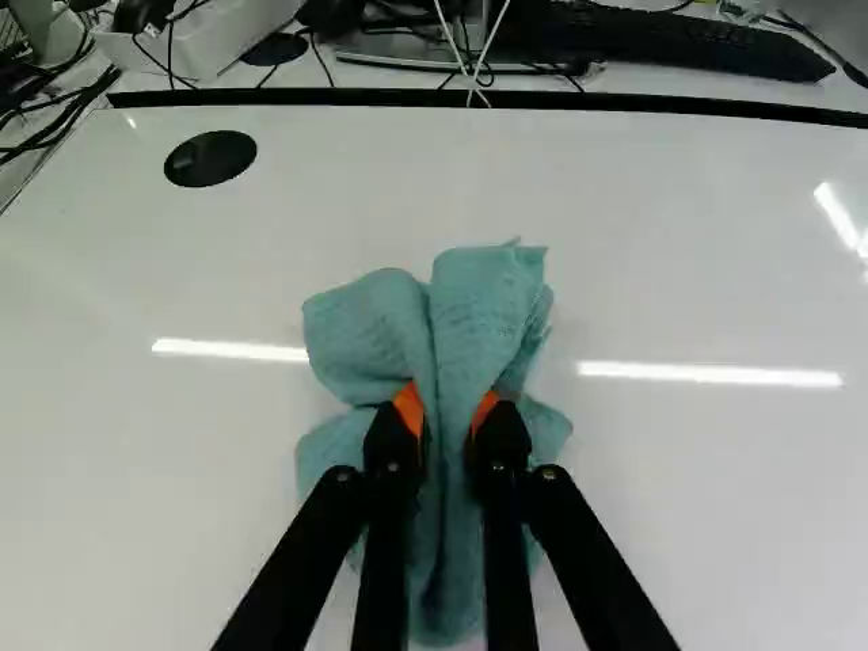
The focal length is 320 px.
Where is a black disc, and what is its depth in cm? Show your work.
Position in the image: (212, 156)
Edges: (164, 170), (257, 147)
Size in pixels = sqrt((257 - 164)**2 + (170 - 147)**2) = 96 px
Actual size ~ 8.9 cm
Depth = focal length * actual size / size in pixels = 320 * 8.9 / 96 = 29.7 cm
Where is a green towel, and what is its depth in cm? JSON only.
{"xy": [465, 332], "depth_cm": 15.9}
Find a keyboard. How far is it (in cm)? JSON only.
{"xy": [559, 30], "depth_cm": 37.2}
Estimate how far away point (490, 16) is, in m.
0.358
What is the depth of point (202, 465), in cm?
18.4
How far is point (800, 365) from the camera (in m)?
0.217
